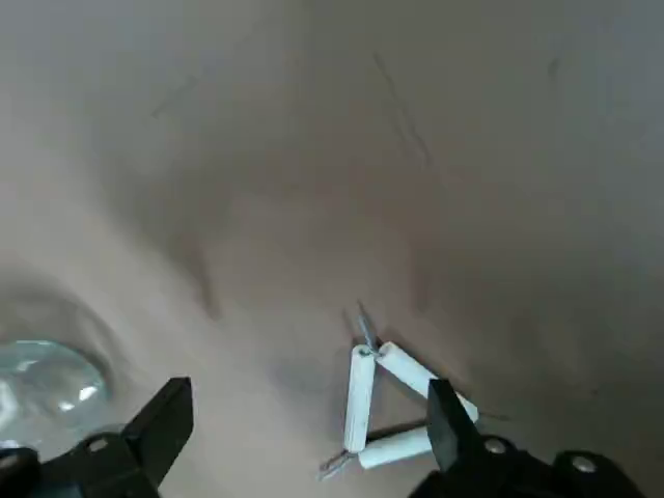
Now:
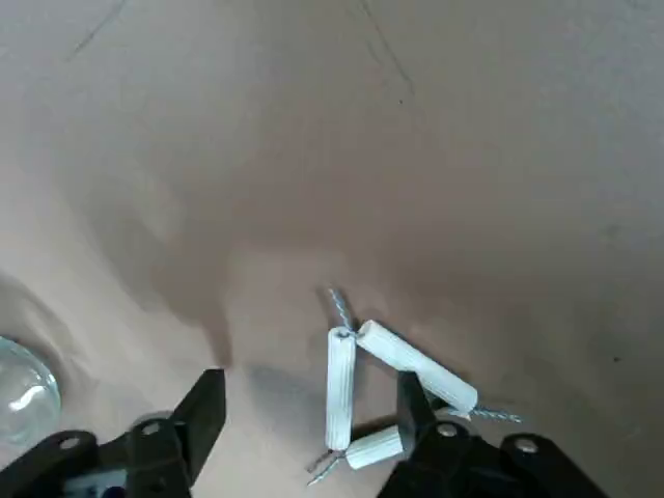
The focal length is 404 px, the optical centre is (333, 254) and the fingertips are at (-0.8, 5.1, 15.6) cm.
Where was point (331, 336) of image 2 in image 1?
[354, 353]
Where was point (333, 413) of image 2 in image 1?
[352, 420]
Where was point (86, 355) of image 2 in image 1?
[133, 363]
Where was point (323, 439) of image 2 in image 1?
[340, 441]
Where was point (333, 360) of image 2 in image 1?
[355, 374]
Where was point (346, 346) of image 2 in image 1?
[366, 362]
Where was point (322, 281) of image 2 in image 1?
[347, 305]
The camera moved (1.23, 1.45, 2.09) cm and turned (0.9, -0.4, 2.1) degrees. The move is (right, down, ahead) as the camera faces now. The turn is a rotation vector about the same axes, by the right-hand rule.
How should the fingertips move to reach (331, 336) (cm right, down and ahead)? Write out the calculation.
In image 1: (354, 353)
Lens distortion: small
With the camera's turn undone = (354, 353) rotated by (-0.9, 0.4, -2.1) degrees = (361, 359)
Disparity in x = 361 - 331 = 30 px
Pixels from centre = 361 - 333 = 28 px
Depth = (focal length × move right - pixels from centre × move ahead) / disparity = (404 × 1.23 - 28 × 2.09) / 30 = (496.92 - 58.52) / 30 = 438.4 / 30 = 14.6 cm
Right of the camera = (x - centre x) × depth / focal length = (331 - 333) × 14.6 / 404 = -0.1 cm
Down from the camera = (y - centre y) × depth / focal length = (336 - 254) × 14.6 / 404 = 3.0 cm
From the fingertips = (right, down, depth) - fingertips = (-0.1, 3.0, 14.6) - (-0.8, 5.1, 15.6) = (0.7, -2.1, -1.0) cm
If I closed now, would that point be between the fingertips? no
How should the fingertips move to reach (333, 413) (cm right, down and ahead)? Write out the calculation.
In image 1: (352, 420)
Lens distortion: small
With the camera's turn undone = (352, 420) rotated by (-0.9, 0.4, -2.1) degrees = (361, 427)
Disparity in x = 361 - 333 = 28 px
Pixels from centre = 361 - 333 = 28 px
Depth = (focal length × move right - pixels from centre × move ahead) / disparity = (404 × 1.23 - 28 × 2.09) / 28 = (496.92 - 58.52) / 28 = 438.4 / 28 = 15.7 cm
Right of the camera = (x - centre x) × depth / focal length = (333 - 333) × 15.7 / 404 = 0.0 cm
Down from the camera = (y - centre y) × depth / focal length = (413 - 254) × 15.7 / 404 = 6.2 cm
From the fingertips = (right, down, depth) - fingertips = (0.0, 6.2, 15.7) - (-0.8, 5.1, 15.6) = (0.8, 1.1, 0.1) cm
If I closed now, would that point be between the fingertips? maybe
